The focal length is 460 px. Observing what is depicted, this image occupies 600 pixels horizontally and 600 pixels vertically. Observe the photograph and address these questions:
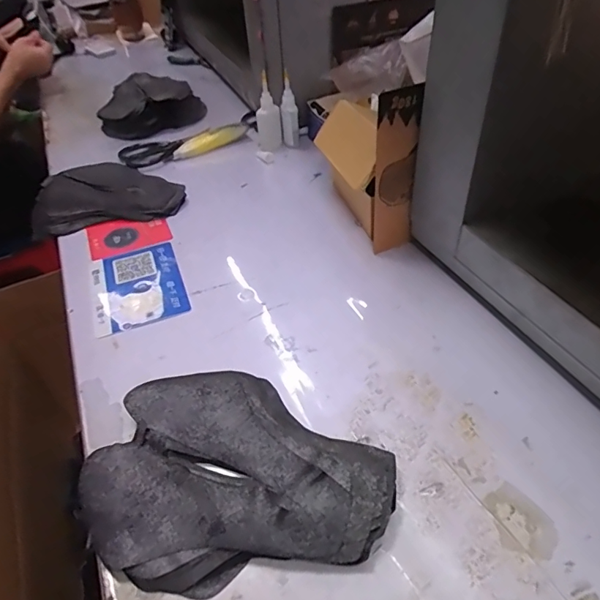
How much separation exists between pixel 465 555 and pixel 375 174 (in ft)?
1.371

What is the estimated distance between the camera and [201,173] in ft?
2.778

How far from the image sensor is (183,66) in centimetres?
132.9

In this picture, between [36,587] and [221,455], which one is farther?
[36,587]

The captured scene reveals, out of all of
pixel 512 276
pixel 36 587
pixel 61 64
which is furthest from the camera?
pixel 61 64

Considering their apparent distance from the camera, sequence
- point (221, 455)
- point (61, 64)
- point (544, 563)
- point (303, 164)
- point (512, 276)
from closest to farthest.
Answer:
point (544, 563)
point (221, 455)
point (512, 276)
point (303, 164)
point (61, 64)

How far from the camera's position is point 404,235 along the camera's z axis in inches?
25.37

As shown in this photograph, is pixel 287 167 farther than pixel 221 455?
Yes

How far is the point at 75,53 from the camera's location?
1.452 meters

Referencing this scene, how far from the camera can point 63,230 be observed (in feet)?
2.390

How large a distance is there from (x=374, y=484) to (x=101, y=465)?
0.250 metres

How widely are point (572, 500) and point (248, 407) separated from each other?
0.299m

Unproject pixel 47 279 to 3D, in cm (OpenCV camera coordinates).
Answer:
(-55.6, -4.6, 101.6)

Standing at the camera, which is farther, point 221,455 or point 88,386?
point 88,386

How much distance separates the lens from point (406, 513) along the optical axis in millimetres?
393

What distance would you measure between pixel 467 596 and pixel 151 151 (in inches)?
33.86

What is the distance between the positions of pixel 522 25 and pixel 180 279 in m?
0.470

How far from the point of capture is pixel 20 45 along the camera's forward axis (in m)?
1.193

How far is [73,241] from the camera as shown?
0.709 m

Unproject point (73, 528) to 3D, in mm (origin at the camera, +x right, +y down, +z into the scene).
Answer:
(-512, 517, 1044)

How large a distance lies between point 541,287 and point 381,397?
195 mm

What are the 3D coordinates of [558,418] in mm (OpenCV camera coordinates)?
(253, 116, 452)

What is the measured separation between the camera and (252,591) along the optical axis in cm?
35.9
